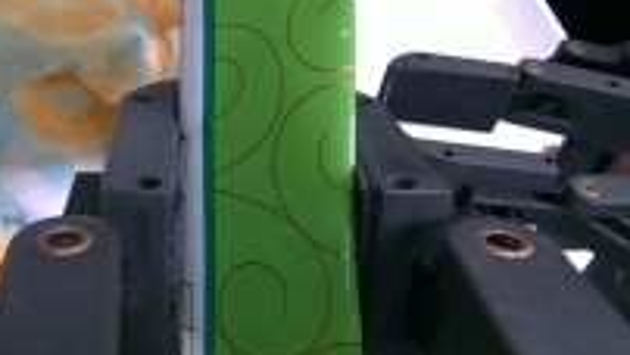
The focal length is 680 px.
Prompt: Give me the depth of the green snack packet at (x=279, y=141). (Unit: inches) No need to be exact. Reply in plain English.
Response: That's 3 inches.

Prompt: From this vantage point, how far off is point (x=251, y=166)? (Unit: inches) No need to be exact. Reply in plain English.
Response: Around 3 inches.

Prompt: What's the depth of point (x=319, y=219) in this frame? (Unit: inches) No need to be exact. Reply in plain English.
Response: 3 inches.

